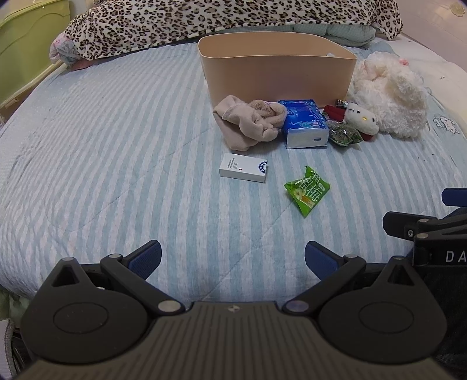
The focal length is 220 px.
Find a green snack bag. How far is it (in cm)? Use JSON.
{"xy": [307, 192], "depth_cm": 25.9}
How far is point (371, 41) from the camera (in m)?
0.653
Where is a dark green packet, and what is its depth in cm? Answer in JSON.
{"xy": [344, 134], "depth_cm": 29.7}
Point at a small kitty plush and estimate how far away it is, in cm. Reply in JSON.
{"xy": [360, 118], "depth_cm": 30.5}
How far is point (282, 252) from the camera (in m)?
0.230
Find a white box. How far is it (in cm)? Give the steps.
Location: (243, 168)
Edges: (220, 164), (266, 171)
Span in pixels = sqrt((266 - 220)^2 + (171 - 164)^2) = 47 px
Actual span: about 5.9 cm
Distance = focal length * actual span / span in pixels = 220 * 5.9 / 47 = 27.6 cm
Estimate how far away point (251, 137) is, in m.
0.280
